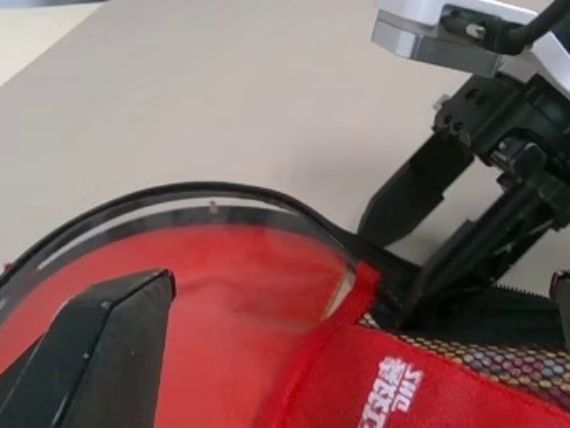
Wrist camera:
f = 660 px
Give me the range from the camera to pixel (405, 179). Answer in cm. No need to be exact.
Its depth is about 31 cm.
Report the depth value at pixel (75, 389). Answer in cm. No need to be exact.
About 7 cm from the camera.
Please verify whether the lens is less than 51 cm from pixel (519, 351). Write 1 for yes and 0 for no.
1
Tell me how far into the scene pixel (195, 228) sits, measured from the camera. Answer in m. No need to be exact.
Depth: 0.32 m.
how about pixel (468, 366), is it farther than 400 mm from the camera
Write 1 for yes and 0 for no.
0
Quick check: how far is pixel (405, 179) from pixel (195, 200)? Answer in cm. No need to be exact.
Approximately 11 cm.
